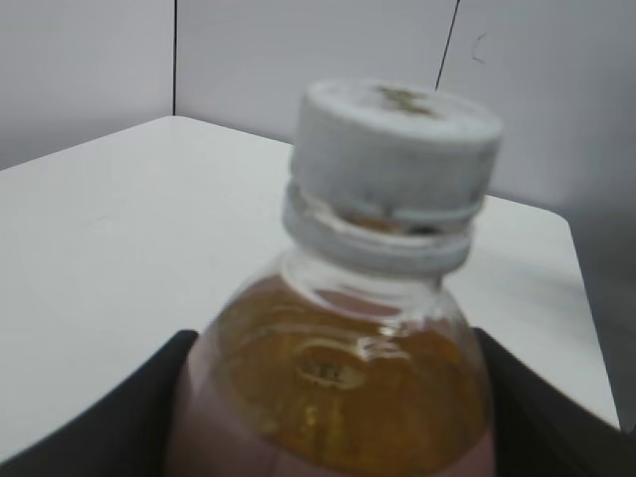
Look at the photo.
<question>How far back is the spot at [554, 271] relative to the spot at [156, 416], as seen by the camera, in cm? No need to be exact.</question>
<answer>38</answer>
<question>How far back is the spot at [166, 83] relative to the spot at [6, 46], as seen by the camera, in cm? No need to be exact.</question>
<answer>19</answer>
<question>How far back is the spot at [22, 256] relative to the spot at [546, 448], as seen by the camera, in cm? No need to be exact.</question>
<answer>30</answer>
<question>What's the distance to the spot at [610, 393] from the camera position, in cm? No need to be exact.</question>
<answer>34</answer>
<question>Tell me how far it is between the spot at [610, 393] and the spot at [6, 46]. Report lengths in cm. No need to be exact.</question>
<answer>64</answer>
